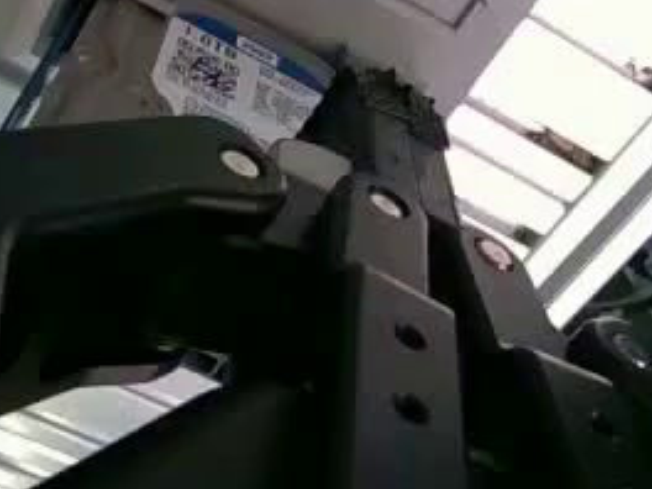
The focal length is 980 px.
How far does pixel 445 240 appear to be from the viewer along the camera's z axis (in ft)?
0.42

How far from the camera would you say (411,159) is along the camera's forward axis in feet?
0.48

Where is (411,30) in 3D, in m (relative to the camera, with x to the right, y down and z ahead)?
(0.029, -0.073, 0.334)

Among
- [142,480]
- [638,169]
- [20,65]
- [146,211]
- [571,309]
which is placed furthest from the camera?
[571,309]

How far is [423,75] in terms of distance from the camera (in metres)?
0.34

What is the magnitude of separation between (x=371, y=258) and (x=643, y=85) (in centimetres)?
28.0

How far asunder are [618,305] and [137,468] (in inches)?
55.61

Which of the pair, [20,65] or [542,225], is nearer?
[20,65]

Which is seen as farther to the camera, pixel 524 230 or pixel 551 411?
pixel 524 230

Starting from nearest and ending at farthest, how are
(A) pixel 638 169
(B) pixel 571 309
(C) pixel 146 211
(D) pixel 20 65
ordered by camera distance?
(C) pixel 146 211 < (D) pixel 20 65 < (A) pixel 638 169 < (B) pixel 571 309

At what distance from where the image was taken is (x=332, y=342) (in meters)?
0.09

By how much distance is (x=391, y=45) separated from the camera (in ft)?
1.10

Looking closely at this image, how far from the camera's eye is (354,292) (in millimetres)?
96

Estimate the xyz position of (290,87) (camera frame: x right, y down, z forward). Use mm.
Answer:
(-11, -50, 307)

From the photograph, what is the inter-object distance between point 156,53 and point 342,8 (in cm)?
7.8

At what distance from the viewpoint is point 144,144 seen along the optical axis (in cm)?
10.6

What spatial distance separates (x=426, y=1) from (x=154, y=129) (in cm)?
22.7

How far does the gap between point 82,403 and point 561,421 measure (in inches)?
15.20

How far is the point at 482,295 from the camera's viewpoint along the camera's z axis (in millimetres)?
116

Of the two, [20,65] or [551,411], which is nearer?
[551,411]

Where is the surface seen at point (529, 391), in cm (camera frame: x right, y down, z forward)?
(2.0, 1.4, 9.8)

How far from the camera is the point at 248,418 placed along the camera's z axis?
8.7cm

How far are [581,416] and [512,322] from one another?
2.1 centimetres
